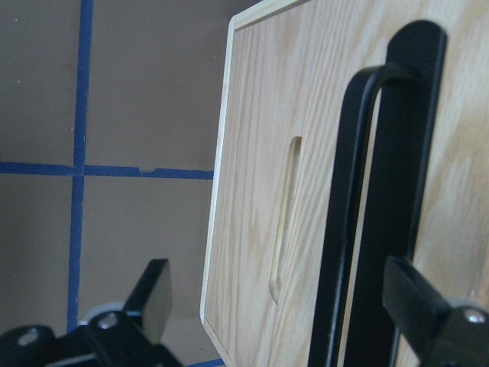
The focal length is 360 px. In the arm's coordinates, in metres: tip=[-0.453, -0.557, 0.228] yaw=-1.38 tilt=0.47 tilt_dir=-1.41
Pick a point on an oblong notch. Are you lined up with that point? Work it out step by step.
Oblong notch: at (283, 222)
Spot straight below the gripper: (162, 176)
Gap right in the picture ~ 0.054 m
Gap up in the picture ~ -0.014 m
Picture right, in the arm's axes = (cos(yaw), sin(yaw)) = (cos(-1.38), sin(-1.38)) = (0.190, -0.982)
Picture up, in the arm's axes = (-sin(yaw), cos(yaw)) = (0.982, 0.190)
Move = gap right * picture right + gap up * picture up = 0.054 * (0.190, -0.982) + (-0.014) * (0.982, 0.190) = (-0.003, -0.056) m
Goal = tip + move = (-0.453, -0.557) + (-0.003, -0.056) = (-0.456, -0.613) m
Length of the move = sqrt((-0.003)**2 + (-0.056)**2) = 0.056 m
Lined up (within 0.02 m)? 0.056 >= 0.02, so no
